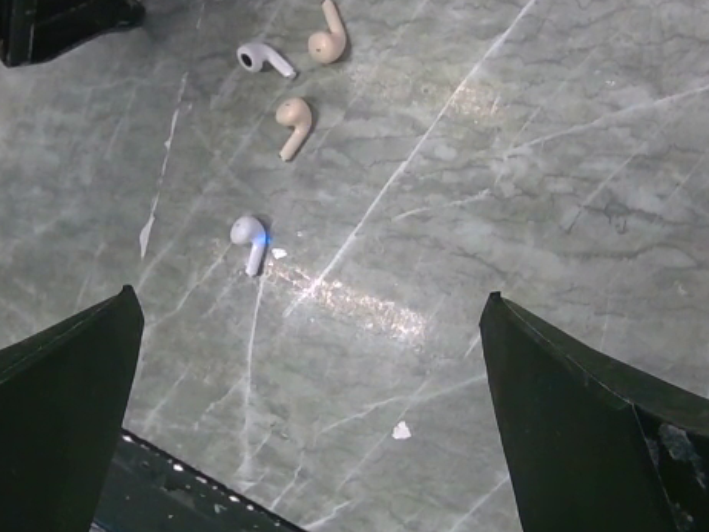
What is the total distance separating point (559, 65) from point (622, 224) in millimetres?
73

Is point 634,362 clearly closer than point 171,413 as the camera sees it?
Yes

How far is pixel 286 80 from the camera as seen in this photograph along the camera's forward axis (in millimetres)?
303

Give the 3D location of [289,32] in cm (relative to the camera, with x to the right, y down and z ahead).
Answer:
(-3.3, -11.9, 30.0)

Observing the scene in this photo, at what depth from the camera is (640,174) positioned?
24.9cm

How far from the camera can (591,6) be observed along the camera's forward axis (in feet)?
0.820

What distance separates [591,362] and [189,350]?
271 mm

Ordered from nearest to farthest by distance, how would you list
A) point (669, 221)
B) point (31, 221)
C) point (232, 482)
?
point (669, 221)
point (232, 482)
point (31, 221)

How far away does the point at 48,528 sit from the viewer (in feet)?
0.337

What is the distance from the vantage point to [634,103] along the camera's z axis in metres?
0.247

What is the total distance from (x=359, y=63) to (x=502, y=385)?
199 millimetres

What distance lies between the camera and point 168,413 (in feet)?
1.132

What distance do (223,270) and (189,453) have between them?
107mm

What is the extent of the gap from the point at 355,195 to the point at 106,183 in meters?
0.158

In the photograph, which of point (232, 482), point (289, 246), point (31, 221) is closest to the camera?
point (289, 246)

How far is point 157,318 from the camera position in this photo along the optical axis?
13.51 inches

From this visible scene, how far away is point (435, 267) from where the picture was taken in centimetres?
28.3

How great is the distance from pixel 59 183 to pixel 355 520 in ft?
0.858

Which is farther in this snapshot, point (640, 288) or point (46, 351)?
point (640, 288)

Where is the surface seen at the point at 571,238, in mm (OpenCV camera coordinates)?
(92, -12, 260)

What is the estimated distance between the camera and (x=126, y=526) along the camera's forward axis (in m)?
0.358

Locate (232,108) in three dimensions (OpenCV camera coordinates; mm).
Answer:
(-65, -84, 315)
